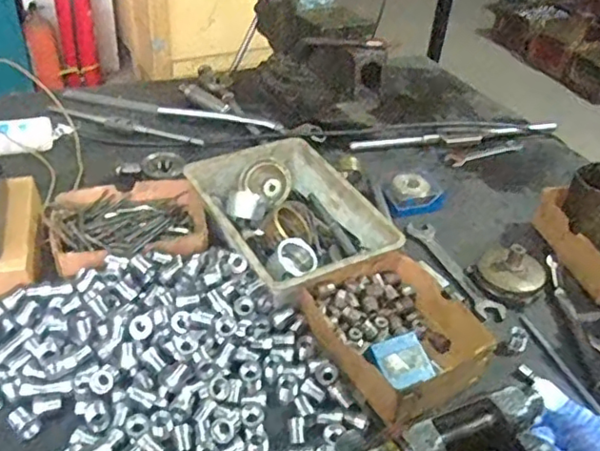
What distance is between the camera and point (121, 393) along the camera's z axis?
0.535m

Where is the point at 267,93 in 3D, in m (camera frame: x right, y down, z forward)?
(-0.060, -0.241, 1.076)

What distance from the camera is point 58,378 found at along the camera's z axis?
21.70 inches

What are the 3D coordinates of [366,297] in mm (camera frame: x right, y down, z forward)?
(72, 77, 644)

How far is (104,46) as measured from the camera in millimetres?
2384

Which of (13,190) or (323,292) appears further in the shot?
(13,190)

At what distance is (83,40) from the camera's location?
2.263 m

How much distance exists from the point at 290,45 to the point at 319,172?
1.265ft

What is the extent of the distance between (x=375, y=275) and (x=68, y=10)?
1990 mm

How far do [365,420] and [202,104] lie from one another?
2.060ft

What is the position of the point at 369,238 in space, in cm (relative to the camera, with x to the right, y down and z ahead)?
(8.2, 1.6, 70.2)

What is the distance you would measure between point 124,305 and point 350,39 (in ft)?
1.879

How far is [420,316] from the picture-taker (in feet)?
2.119

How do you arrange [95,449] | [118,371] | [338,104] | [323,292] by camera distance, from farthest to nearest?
1. [338,104]
2. [323,292]
3. [118,371]
4. [95,449]

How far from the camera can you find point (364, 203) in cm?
71.2

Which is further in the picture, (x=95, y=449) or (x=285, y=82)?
(x=285, y=82)

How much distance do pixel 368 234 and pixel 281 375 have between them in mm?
213

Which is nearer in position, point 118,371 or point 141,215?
point 118,371

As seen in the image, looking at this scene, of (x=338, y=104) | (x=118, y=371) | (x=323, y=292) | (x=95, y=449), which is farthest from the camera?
(x=338, y=104)

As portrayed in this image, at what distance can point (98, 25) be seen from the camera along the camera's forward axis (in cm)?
232.8

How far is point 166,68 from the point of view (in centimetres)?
220.1

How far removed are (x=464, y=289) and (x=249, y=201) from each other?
0.905 ft

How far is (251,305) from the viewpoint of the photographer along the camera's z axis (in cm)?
61.6
